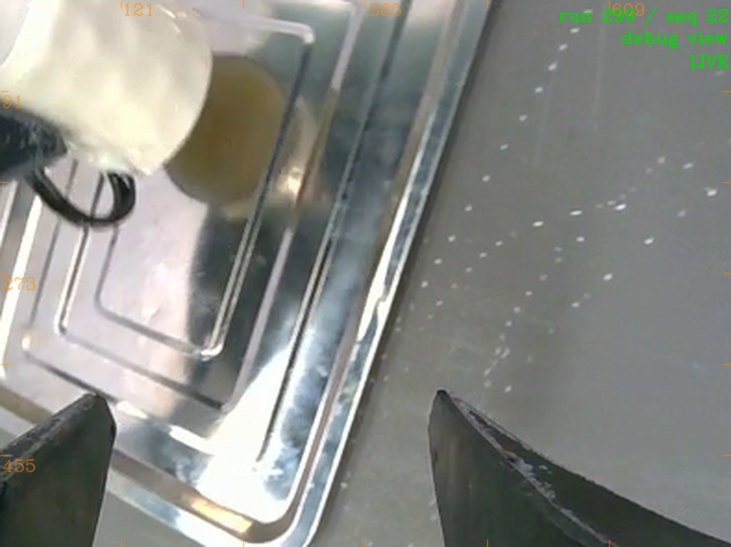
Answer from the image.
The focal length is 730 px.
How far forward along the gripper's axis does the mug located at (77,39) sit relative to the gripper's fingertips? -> Still 17.7 cm.
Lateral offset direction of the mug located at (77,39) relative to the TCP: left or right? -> Pretty sure it's left.
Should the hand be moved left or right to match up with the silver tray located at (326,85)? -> Confirmed: right.
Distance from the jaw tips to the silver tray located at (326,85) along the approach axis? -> Approximately 23.7 cm.
